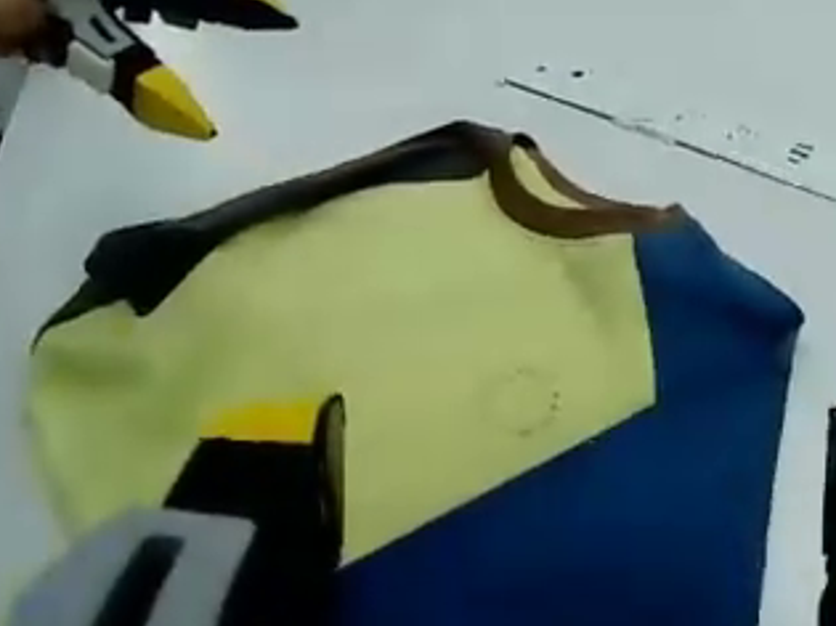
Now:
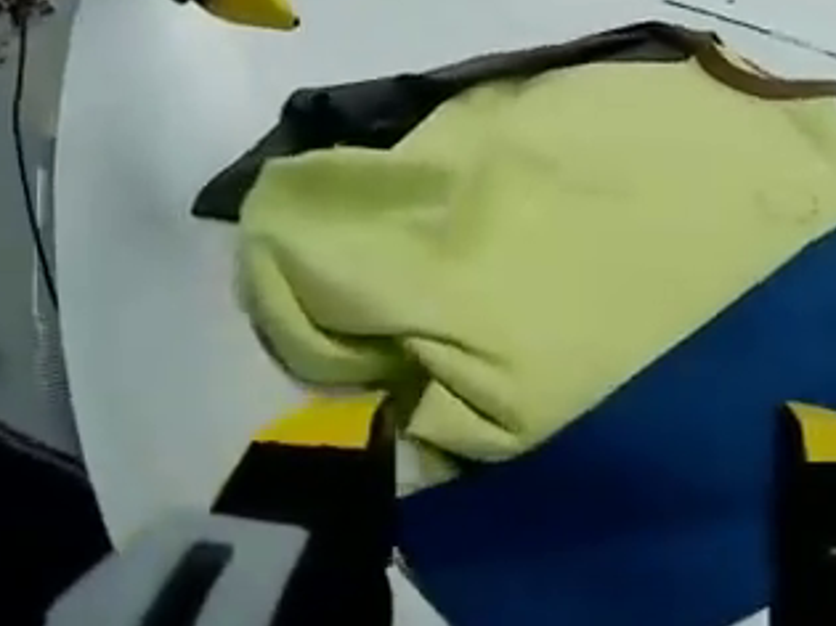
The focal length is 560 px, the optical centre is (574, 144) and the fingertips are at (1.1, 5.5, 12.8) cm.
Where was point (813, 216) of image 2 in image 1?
[544, 427]
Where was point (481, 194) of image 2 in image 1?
[204, 373]
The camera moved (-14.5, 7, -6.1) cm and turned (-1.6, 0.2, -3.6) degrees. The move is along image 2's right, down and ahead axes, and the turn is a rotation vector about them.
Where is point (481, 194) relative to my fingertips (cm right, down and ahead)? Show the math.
Match in image 1: (204, 373)
Lens distortion: too large to triangulate
Depth by eye: about 28.3 cm
Right of the camera = (x - centre x) * depth / focal length = (481 - 574) * 28.3 / 560 = -4.7 cm
Down from the camera = (y - centre y) * depth / focal length = (194 - 144) * 28.3 / 560 = 2.5 cm
Offset = (right, down, depth) - fingertips = (-4.7, 2.5, 28.3) - (1.1, 5.5, 12.8) = (-5.8, -3.0, 15.5) cm
Between the fingers? no
